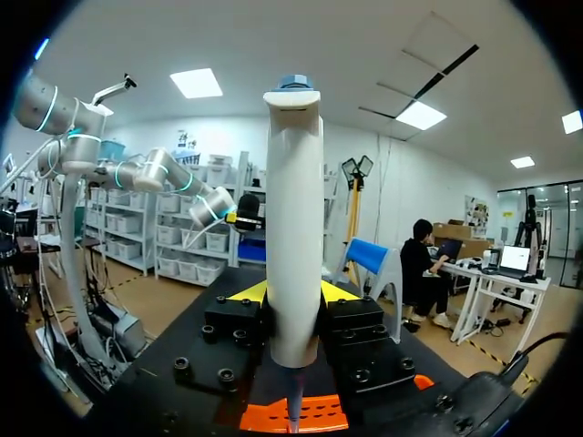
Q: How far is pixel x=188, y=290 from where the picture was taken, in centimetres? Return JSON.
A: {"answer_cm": 200.6}
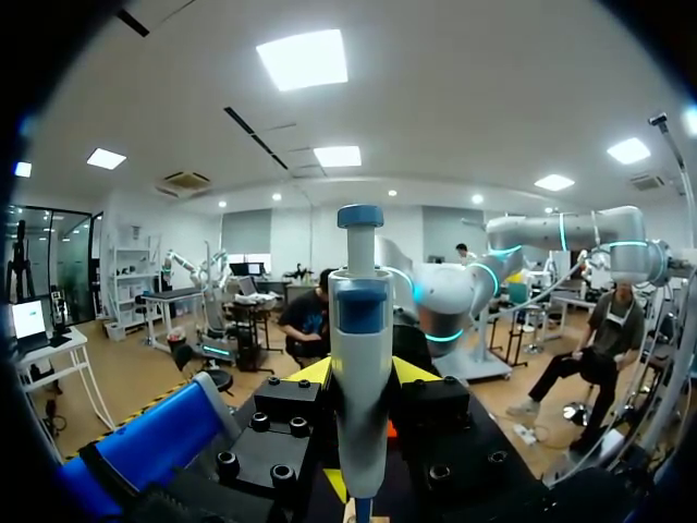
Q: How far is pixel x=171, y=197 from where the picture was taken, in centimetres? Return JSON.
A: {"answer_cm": 336.8}
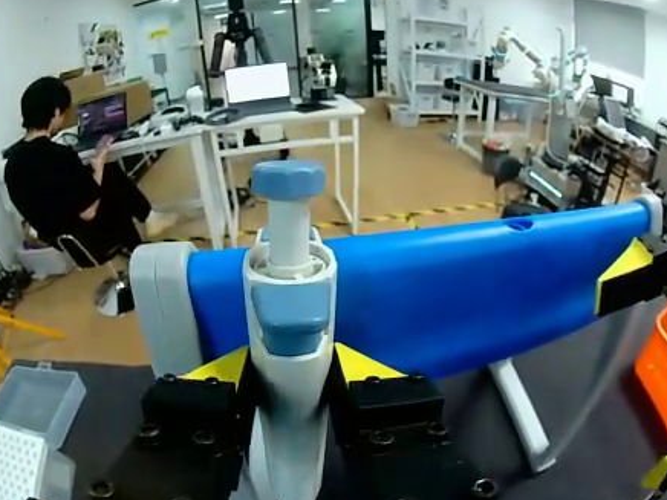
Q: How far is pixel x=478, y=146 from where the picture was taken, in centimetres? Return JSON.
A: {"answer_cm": 319.5}
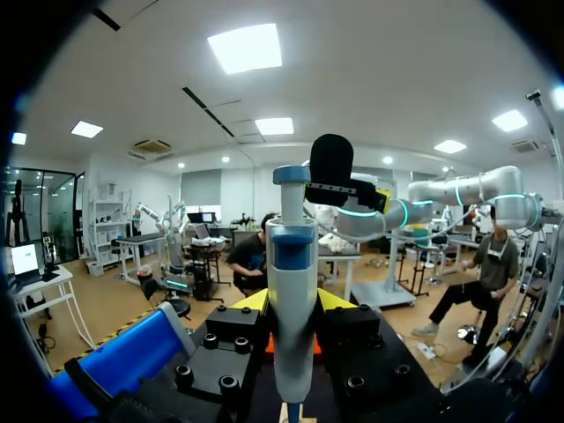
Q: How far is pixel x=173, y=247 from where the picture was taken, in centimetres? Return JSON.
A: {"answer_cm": 237.7}
